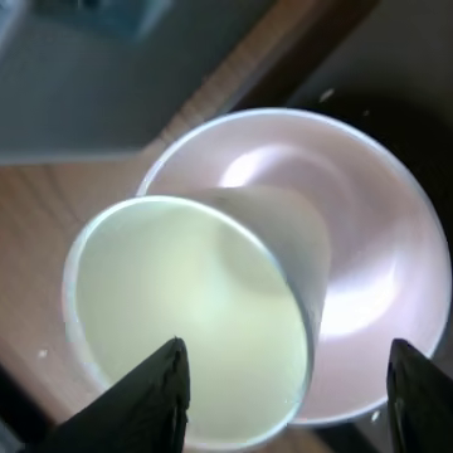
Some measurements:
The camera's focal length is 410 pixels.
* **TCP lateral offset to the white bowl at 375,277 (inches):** right by 1.5
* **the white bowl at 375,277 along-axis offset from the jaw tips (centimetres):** 7.1
